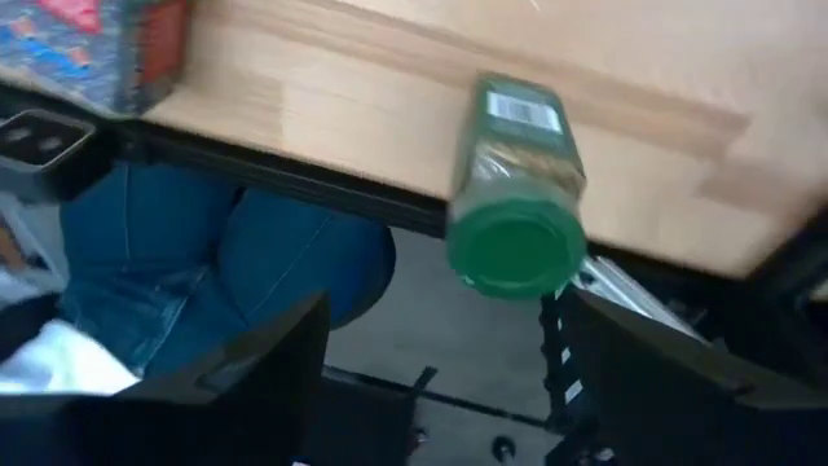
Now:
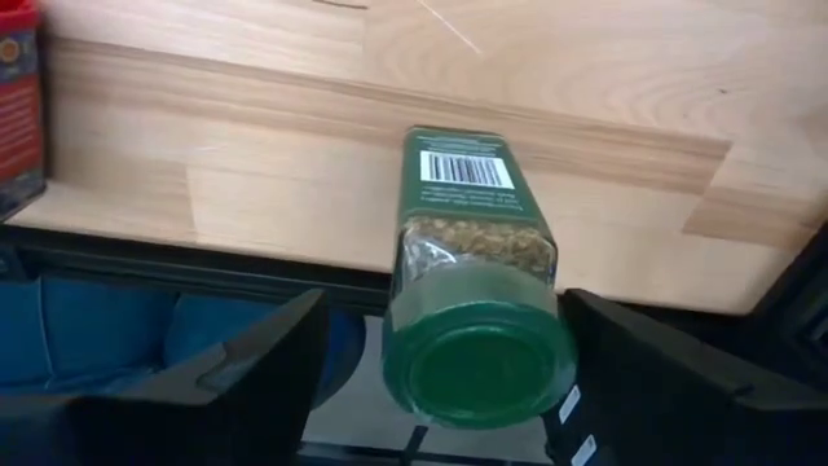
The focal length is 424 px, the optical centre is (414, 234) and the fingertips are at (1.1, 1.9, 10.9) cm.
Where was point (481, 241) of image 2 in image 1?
[532, 166]
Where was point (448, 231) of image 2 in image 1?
[509, 154]
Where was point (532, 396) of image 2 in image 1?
[551, 270]
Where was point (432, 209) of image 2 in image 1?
[498, 136]
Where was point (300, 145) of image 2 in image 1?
[383, 77]
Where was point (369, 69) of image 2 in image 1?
[450, 18]
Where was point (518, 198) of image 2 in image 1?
[562, 139]
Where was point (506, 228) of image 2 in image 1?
[551, 159]
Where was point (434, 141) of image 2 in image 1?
[499, 86]
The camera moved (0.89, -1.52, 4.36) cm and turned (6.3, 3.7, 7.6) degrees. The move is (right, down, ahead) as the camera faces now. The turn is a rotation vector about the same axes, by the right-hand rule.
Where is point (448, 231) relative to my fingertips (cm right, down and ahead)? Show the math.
In image 1: (509, 154)
Lens distortion: small
With the camera's turn undone = (509, 154) rotated by (-6.3, -3.7, -7.6) degrees = (471, 192)
Parallax in y = 192 − 231 = -39 px
Pixels from centre = 192 − 234 = -42 px
Depth = (focal length × move down − pixels from centre × move ahead) ÷ parallax = (424 × (-1.52) − (-42) × 4.36) ÷ (-39) = (-644.48 − (-183.12)) ÷ (-39) = -461.36 ÷ (-39) = 11.8 cm
Right of the camera = (x − centre x) × depth ÷ focal length = (448 − 414) × 11.8 ÷ 424 = 0.9 cm
Down from the camera = (y − centre y) × depth ÷ focal length = (231 − 234) × 11.8 ÷ 424 = -0.1 cm
Offset = (right, down, depth) − fingertips = (0.9, -0.1, 11.8) − (1.1, 1.9, 10.9) = (-0.2, -2.0, 0.9) cm
Would closing now pinch that exact spot? no
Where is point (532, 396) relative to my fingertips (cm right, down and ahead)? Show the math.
In image 1: (551, 270)
Lens distortion: small
With the camera's turn undone = (551, 270) rotated by (-6.3, -3.7, -7.6) degrees = (530, 300)
Parallax in y = 300 − 396 = -96 px
Pixels from centre = 300 − 234 = 66 px
Depth = (focal length × move down − pixels from centre × move ahead) ÷ parallax = (424 × (-1.52) − 66 × 4.36) ÷ (-96) = (-644.48 − 287.76) ÷ (-96) = -932.24 ÷ (-96) = 9.7 cm
Right of the camera = (x − centre x) × depth ÷ focal length = (532 − 414) × 9.7 ÷ 424 = 2.7 cm
Down from the camera = (y − centre y) × depth ÷ focal length = (396 − 234) × 9.7 ÷ 424 = 3.7 cm
Offset = (right, down, depth) − fingertips = (2.7, 3.7, 9.7) − (1.1, 1.9, 10.9) = (1.6, 1.8, -1.2) cm
Would closing now pinch that exact spot? maybe
